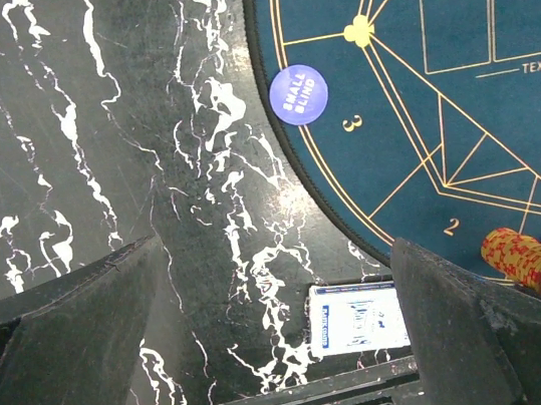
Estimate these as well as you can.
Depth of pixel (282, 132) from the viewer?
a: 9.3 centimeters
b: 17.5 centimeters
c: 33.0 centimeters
c
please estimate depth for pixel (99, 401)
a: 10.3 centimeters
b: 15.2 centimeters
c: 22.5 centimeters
a
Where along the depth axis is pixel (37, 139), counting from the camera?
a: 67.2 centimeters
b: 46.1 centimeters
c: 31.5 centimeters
c
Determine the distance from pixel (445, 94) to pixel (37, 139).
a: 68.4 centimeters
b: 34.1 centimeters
b
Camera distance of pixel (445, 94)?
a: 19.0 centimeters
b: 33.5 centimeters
b
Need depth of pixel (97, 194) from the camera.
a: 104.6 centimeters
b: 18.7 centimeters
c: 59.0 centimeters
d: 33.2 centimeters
d
